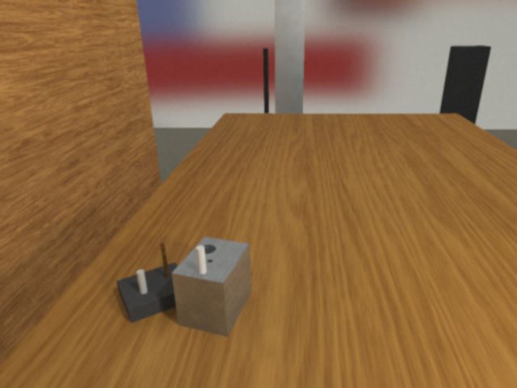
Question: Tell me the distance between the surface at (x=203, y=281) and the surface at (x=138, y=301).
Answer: Roughly 10.4 centimeters

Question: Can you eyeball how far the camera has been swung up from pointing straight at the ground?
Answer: Roughly 66°

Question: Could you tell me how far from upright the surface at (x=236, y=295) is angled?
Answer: Roughly 0°

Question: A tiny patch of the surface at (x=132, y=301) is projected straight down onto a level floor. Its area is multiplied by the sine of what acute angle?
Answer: Roughly 90°

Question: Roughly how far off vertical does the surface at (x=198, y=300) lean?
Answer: Roughly 0°

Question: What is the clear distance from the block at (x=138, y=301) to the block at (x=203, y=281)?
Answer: Roughly 0.4 centimeters

